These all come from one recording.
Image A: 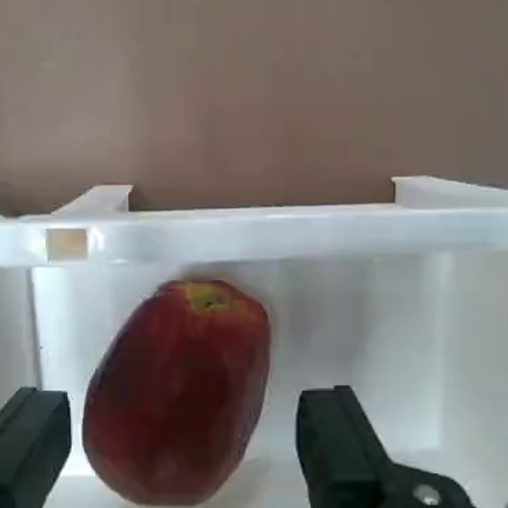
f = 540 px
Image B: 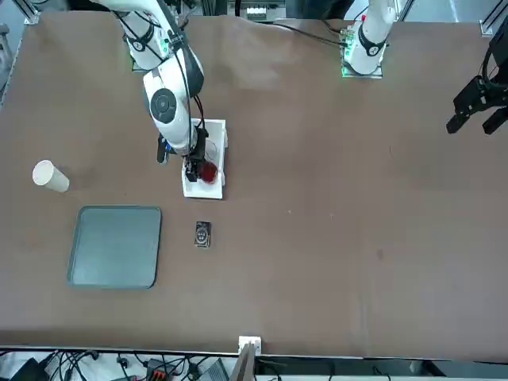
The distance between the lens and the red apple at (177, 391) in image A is 18.5 centimetres.
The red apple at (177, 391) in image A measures 6.5 centimetres across.
